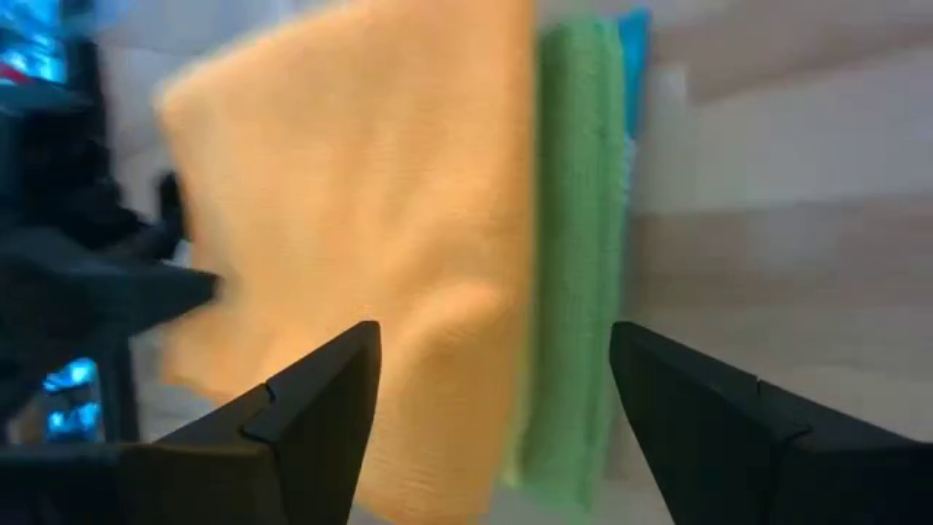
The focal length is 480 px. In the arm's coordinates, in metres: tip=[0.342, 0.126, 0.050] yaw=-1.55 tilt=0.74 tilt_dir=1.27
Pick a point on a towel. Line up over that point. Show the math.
Towel: pixel (347, 129)
Going straight down, the gripper lands at: (612, 300)
Offset right in the picture ≈ -0.090 m
Offset up in the picture ≈ 0.057 m
Picture right, in the arm's axes = (cos(yaw), sin(yaw)) = (cos(-1.55), sin(-1.55)) = (0.021, -1.000)
Picture up, in the arm's axes = (-sin(yaw), cos(yaw)) = (1.000, 0.021)
Move = offset right · picture right + offset up · picture up = -0.090 · (0.021, -1.000) + 0.057 · (1.000, 0.021) = (0.055, 0.091) m
Target = tip + move = (0.342, 0.126) + (0.055, 0.091) = (0.397, 0.217) m
Length of the move = √(0.055² + 0.091²) = 0.106 m
Lined up before the move (within 0.02 m)? 0.106 ≥ 0.02, so no
